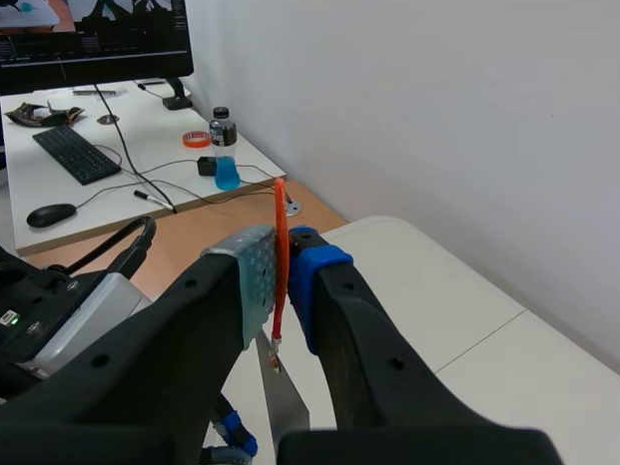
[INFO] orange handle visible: yep
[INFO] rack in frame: nope
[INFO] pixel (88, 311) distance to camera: 6.0 inches
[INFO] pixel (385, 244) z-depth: 24.2 inches
